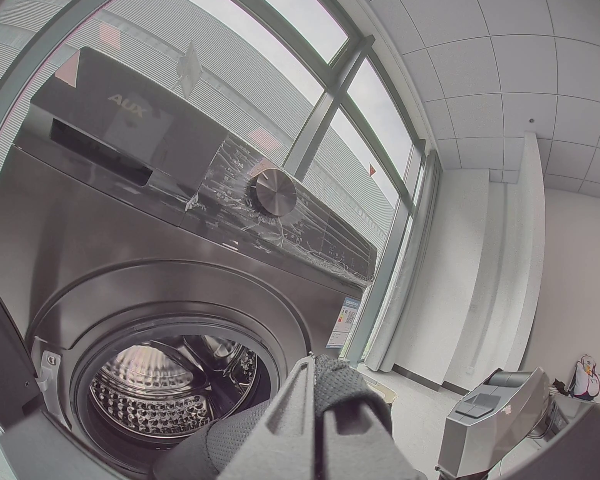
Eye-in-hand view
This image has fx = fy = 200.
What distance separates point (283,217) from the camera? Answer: 0.26 metres
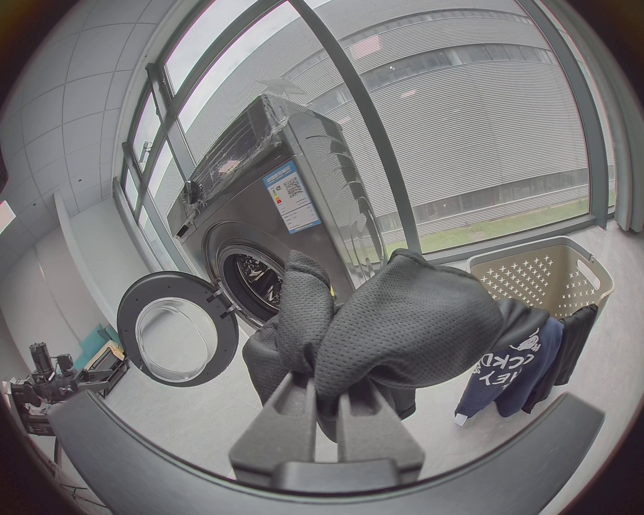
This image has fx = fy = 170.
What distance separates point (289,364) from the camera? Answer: 0.08 metres
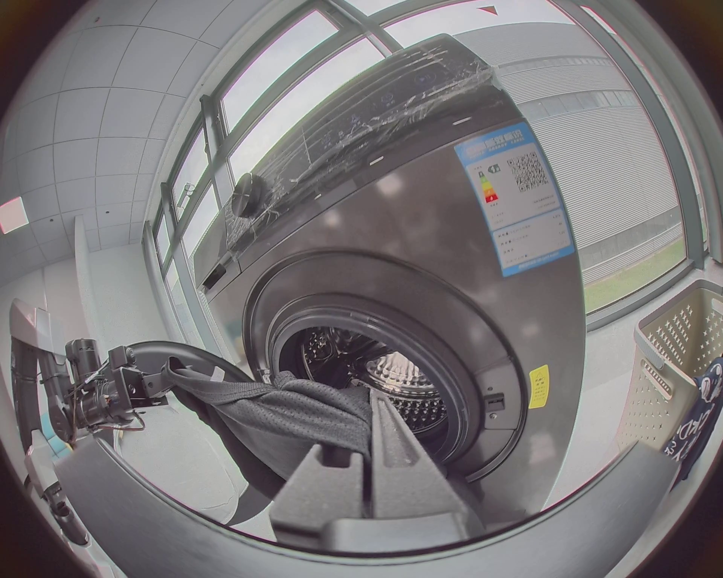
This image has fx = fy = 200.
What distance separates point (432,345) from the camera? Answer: 0.19 metres
